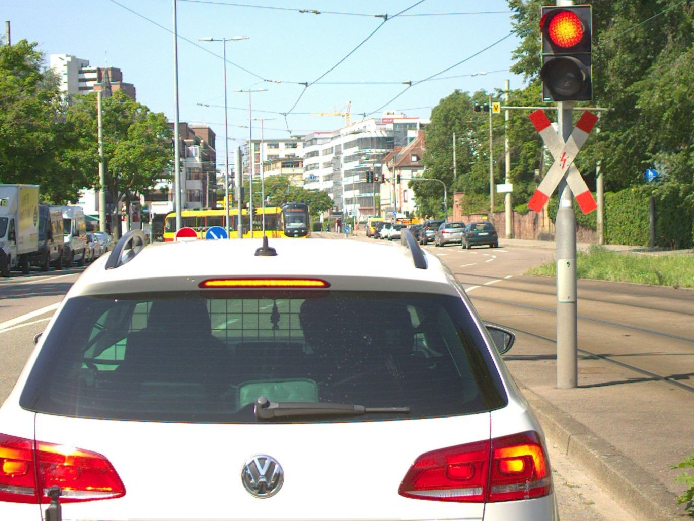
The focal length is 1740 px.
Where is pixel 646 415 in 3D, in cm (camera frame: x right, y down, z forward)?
(206, 106, 1204)

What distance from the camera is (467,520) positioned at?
465 cm

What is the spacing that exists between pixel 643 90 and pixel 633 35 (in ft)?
6.29

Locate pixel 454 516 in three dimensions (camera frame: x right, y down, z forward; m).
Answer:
(0.28, 0.65, 4.48)

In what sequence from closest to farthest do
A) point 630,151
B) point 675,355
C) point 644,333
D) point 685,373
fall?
point 685,373
point 675,355
point 644,333
point 630,151

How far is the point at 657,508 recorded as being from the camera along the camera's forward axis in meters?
8.52

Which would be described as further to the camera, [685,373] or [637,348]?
[637,348]

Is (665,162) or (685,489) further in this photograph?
(665,162)

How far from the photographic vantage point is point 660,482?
9070 mm

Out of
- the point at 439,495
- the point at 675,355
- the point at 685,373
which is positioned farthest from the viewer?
the point at 675,355

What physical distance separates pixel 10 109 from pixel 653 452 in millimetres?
57708

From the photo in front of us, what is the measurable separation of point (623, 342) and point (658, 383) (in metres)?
4.53

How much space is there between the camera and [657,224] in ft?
234

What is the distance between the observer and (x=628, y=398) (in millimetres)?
13191

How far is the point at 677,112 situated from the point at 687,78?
1178 mm

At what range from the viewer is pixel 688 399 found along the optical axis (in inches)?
516

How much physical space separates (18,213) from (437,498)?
181 feet

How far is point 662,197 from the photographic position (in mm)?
70148

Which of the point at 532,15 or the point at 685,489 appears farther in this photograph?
the point at 532,15

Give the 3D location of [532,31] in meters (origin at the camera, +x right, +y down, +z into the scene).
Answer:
(6.55, -8.05, 61.55)

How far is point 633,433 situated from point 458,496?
631 cm

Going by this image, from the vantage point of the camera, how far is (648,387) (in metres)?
14.1

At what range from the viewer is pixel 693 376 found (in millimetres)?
14927
